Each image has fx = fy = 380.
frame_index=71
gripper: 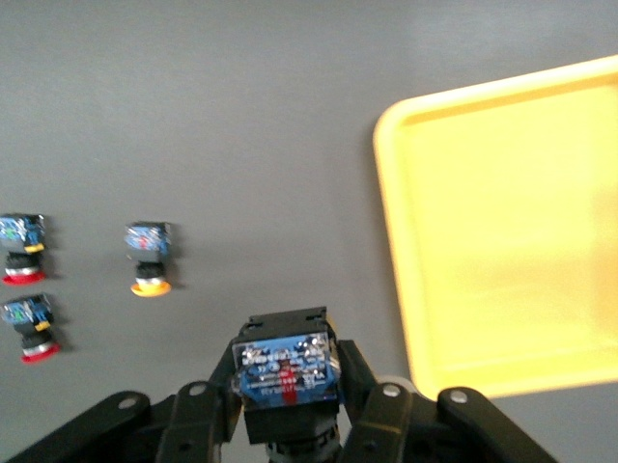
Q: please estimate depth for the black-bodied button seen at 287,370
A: Depth: 12.7cm.
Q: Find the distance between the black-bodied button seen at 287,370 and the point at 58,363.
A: Best guess: 49.0cm.
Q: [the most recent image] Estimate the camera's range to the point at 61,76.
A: 38.4cm from the camera.
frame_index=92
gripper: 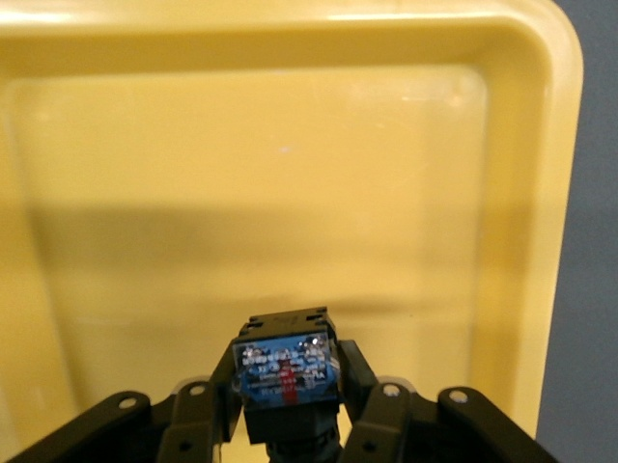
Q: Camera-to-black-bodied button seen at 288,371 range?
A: Close to 12.3cm.
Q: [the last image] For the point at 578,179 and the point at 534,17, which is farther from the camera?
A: The more distant is the point at 578,179.
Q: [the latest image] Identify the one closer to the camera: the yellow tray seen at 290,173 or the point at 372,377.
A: The closer one is the point at 372,377.
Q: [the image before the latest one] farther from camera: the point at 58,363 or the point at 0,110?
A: The more distant is the point at 58,363.
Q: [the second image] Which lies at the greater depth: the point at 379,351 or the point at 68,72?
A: The point at 379,351.
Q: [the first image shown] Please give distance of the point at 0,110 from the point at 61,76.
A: ~8.1cm
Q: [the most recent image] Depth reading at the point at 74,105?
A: About 16.2cm from the camera.
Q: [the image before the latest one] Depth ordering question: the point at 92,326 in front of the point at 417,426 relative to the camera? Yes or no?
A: no
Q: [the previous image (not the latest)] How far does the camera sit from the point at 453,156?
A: 37.4cm or so.
